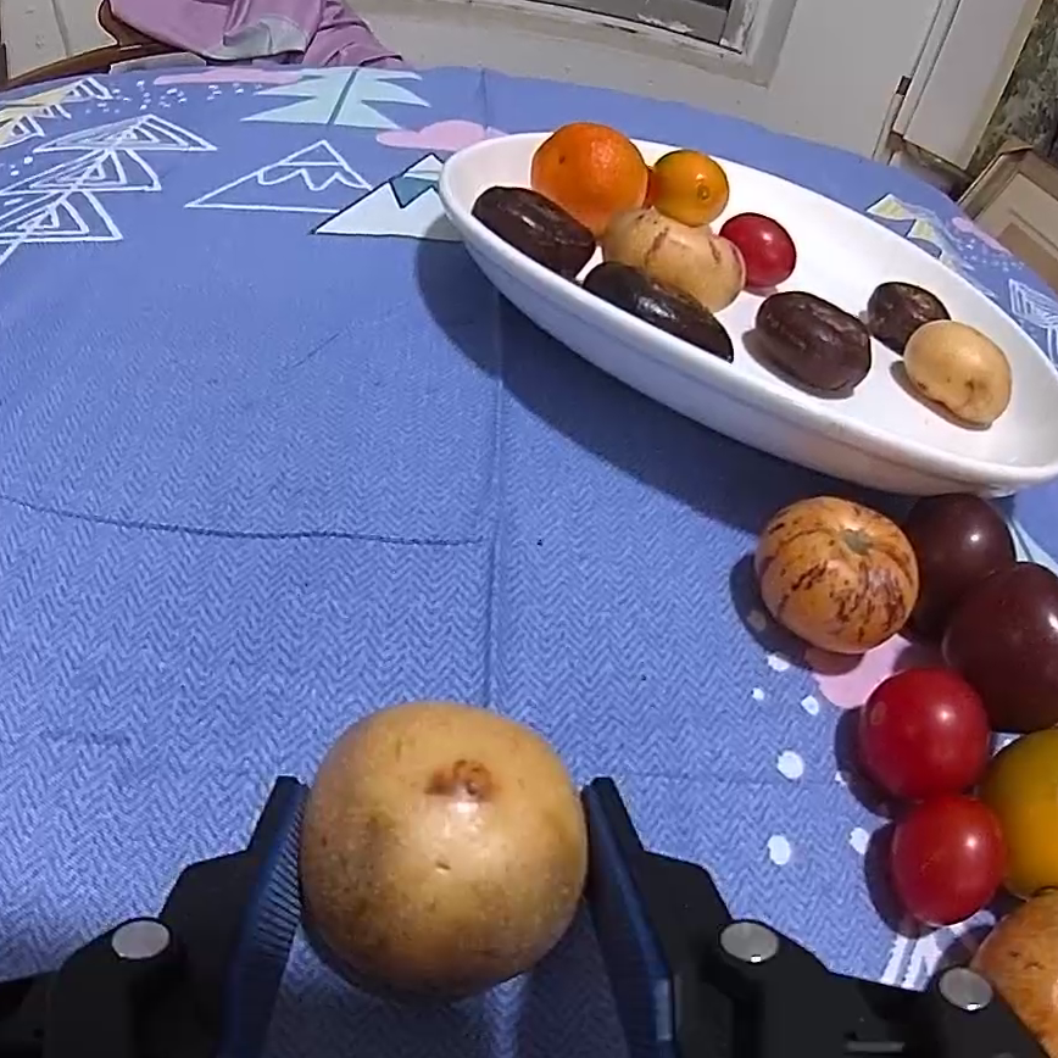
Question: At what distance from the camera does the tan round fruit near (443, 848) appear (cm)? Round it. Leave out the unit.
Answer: 9

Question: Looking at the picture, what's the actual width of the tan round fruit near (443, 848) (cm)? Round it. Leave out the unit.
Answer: 4

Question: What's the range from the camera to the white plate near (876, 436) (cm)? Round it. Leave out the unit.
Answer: 15

